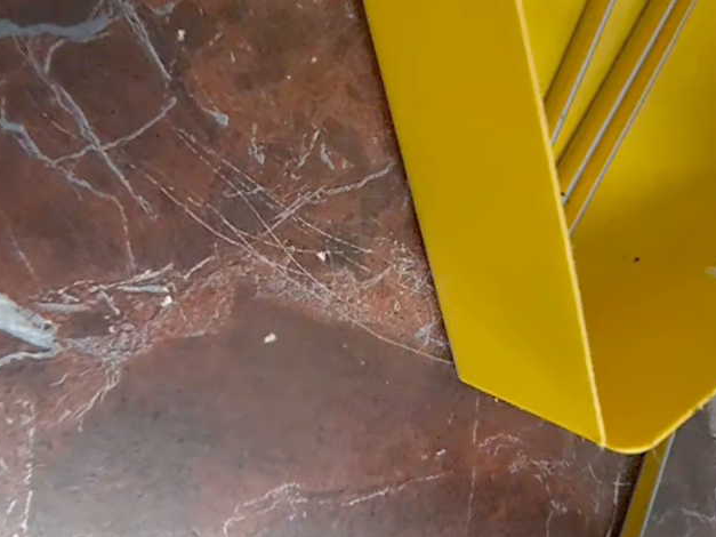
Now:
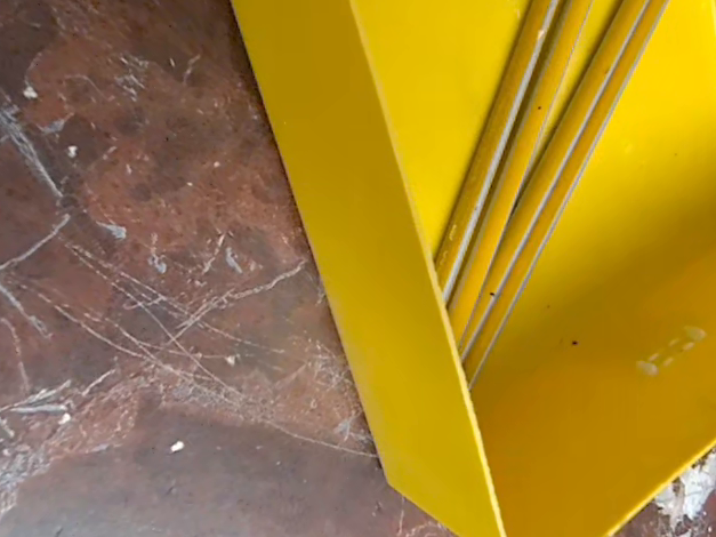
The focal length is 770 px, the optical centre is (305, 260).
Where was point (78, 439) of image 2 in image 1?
[178, 322]
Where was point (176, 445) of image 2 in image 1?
[268, 336]
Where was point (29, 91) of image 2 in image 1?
out of view
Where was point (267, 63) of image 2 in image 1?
out of view
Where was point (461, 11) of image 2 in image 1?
out of view
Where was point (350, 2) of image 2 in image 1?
out of view
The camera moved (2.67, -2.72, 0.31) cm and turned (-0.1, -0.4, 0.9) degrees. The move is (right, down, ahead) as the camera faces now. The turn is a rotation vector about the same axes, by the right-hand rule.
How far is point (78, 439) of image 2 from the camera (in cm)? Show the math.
In image 1: (178, 322)
Lens distortion: small, but non-square pixels can throw off triangulation
Estimated depth ≈ 19.5 cm
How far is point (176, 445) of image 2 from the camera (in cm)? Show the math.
In image 1: (268, 336)
Lens distortion: small, but non-square pixels can throw off triangulation
Estimated depth ≈ 20.7 cm
